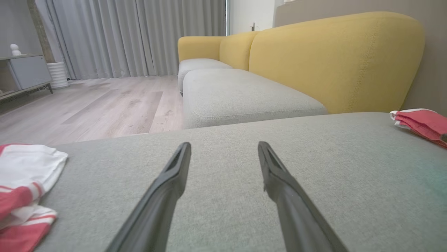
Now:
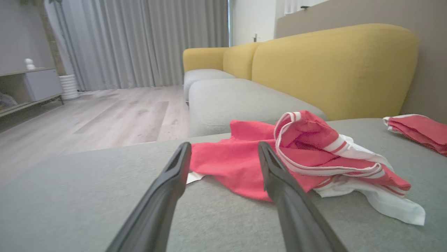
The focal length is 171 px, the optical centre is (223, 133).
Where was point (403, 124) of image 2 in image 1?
[412, 118]
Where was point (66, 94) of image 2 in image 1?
[55, 83]
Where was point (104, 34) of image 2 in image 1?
[94, 19]
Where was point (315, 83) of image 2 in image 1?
[316, 74]
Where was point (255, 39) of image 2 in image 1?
[252, 28]
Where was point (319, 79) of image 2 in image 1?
[320, 70]
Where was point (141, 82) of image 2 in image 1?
[134, 71]
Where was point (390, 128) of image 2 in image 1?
[397, 123]
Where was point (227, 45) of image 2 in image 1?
[223, 34]
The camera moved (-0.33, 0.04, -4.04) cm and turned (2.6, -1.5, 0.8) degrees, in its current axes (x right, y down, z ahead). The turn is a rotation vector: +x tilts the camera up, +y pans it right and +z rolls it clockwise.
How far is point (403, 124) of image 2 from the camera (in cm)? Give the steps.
In image 1: (412, 118)
Lens distortion: too large to triangulate
Estimated depth ≈ 38.2 cm
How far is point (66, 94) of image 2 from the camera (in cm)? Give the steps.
In image 1: (55, 83)
Lens distortion: too large to triangulate
Estimated depth ≈ 244.3 cm
